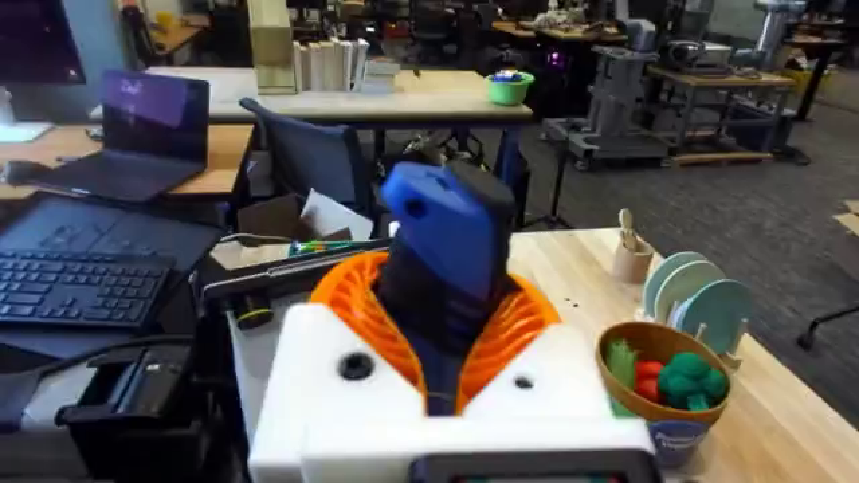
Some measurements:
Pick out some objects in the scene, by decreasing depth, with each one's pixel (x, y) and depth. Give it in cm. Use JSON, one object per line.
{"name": "black office chair", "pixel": [134, 22], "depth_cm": 279.1}
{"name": "green bowl", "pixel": [499, 93], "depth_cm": 234.0}
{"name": "white book", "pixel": [298, 65], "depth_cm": 233.4}
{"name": "white book", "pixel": [317, 65], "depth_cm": 232.6}
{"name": "white book", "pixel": [305, 54], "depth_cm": 230.5}
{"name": "white book", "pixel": [338, 48], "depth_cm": 227.7}
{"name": "white book", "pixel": [349, 47], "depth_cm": 226.5}
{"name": "white book", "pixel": [363, 46], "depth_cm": 225.8}
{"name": "black laptop", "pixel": [156, 128], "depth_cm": 144.4}
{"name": "black office chair", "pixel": [328, 160], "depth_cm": 139.7}
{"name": "black keyboard", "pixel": [36, 287], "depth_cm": 70.8}
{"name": "pastel green plate", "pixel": [687, 279], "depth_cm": 67.1}
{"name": "brown bowl", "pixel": [652, 341], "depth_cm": 59.3}
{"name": "red toy tomato", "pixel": [643, 369], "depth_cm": 56.6}
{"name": "red toy tomato", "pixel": [646, 388], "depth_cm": 55.3}
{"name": "green toy broccoli", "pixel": [689, 383], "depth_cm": 50.8}

